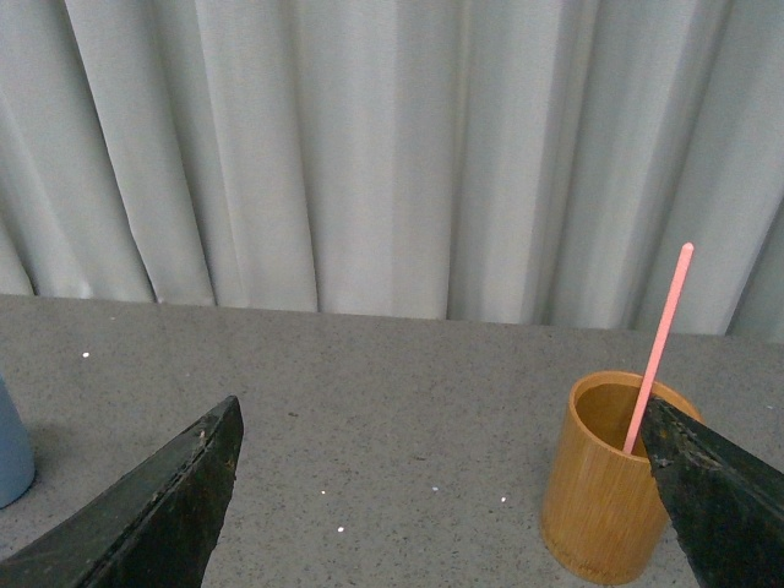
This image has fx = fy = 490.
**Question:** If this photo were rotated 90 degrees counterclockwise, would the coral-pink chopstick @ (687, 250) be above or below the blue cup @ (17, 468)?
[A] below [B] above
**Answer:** [B]

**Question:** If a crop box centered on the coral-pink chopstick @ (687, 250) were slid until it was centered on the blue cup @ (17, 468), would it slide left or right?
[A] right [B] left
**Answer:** [B]

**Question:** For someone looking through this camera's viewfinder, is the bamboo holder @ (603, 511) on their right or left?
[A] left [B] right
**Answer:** [B]

